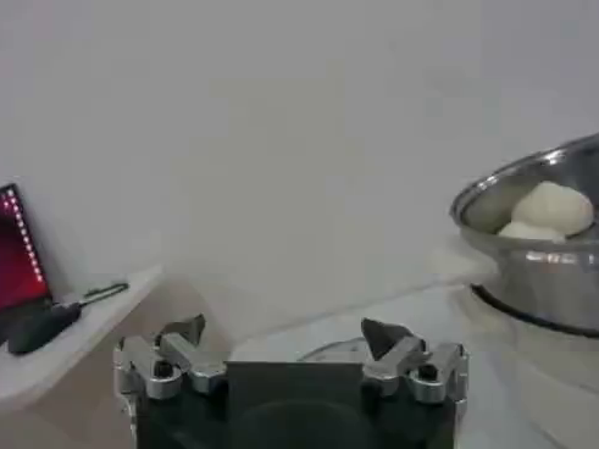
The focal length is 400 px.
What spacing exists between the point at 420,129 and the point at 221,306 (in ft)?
1.611

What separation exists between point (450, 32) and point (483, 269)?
0.450 meters

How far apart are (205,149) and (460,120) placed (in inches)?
17.00

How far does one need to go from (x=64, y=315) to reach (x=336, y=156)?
503mm

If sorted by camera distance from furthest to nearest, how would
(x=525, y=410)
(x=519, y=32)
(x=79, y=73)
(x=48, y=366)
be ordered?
(x=79, y=73), (x=519, y=32), (x=48, y=366), (x=525, y=410)

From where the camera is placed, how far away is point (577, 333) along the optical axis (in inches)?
11.51

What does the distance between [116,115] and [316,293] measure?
19.63 inches

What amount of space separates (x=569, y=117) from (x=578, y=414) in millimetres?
481

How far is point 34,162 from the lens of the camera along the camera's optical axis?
74.2 cm

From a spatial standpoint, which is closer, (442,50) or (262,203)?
(442,50)

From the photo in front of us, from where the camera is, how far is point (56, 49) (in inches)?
27.09

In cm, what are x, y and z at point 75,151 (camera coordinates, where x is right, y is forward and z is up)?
(-42.9, 73.2, 13.9)

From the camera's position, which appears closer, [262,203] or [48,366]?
[48,366]

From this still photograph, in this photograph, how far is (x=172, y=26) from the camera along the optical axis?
2.187ft

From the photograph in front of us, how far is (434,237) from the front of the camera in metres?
0.726

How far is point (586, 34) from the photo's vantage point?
613 mm

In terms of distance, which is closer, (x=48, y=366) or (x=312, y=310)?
(x=48, y=366)

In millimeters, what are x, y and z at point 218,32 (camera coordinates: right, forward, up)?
(-136, 664, 323)

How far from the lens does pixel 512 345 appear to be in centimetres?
37.0

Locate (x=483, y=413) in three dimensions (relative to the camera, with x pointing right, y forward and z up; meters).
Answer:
(0.197, 0.449, -0.203)

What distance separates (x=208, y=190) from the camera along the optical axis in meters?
0.736

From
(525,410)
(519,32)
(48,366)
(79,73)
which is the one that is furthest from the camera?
(79,73)

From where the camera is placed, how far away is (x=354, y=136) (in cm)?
69.3
